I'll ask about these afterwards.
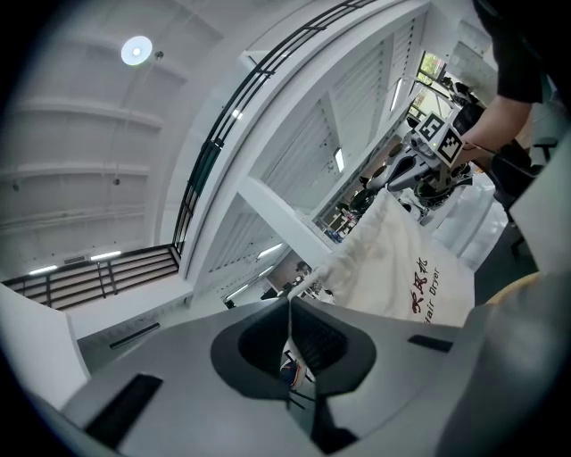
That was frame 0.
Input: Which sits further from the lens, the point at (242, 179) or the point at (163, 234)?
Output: The point at (163, 234).
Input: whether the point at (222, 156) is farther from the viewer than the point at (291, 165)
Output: No.
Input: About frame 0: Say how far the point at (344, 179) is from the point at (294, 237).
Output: Around 0.68 meters.
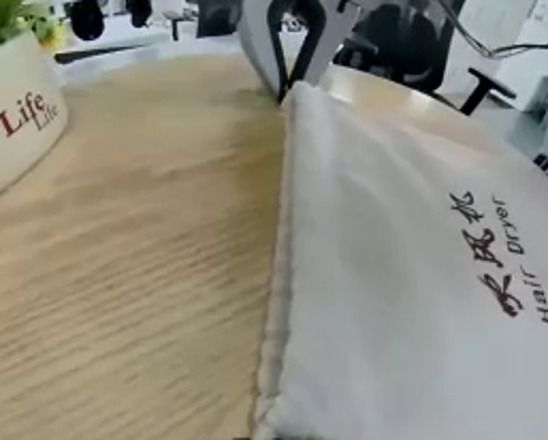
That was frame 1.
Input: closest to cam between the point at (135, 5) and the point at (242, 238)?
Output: The point at (242, 238).
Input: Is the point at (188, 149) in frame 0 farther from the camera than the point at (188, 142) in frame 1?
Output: Yes.
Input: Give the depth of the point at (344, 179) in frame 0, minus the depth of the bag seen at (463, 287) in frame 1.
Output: 0.90 meters.
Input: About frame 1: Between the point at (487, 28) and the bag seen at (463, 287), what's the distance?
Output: Around 3.70 meters.
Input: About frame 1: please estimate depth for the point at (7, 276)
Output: Around 0.13 meters.
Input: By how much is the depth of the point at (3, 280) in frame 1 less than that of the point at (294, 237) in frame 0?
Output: 1.08 meters.
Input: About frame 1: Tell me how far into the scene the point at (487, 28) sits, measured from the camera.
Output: Around 2.67 meters.
